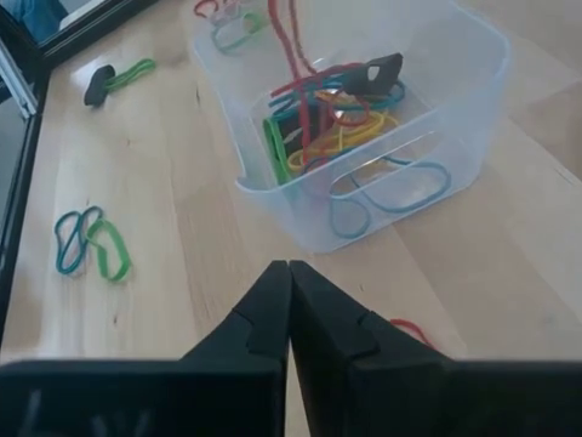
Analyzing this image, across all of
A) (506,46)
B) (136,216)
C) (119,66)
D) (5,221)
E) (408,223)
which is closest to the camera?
(506,46)

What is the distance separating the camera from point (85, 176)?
397 millimetres

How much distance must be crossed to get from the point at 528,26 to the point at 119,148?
0.37m

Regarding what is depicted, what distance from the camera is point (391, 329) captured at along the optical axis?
0.231 feet

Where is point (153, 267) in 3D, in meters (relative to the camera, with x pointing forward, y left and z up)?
(0.293, 0.105, -0.037)

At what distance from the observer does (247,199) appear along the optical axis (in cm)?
29.6

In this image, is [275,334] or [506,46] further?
[506,46]

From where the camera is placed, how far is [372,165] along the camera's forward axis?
26.6cm

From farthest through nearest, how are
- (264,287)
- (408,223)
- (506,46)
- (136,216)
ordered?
(136,216) → (408,223) → (506,46) → (264,287)

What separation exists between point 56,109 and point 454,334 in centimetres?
54.9

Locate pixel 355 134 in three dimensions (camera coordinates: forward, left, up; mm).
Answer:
(280, -44, 59)

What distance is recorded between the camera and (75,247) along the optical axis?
1.115ft

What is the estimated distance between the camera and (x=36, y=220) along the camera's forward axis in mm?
387

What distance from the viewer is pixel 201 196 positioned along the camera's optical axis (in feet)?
1.04

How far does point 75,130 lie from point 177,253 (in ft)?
0.92

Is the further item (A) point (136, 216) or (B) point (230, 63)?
(B) point (230, 63)

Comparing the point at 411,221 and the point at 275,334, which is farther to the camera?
the point at 411,221

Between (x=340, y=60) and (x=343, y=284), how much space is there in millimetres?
207

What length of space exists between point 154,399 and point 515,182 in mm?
243

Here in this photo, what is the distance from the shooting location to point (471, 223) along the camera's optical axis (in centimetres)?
22.8

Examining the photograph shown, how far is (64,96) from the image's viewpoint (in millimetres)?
526

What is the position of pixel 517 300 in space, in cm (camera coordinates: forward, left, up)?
(20.0, -10.7, -3.9)

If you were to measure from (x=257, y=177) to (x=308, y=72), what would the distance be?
118mm
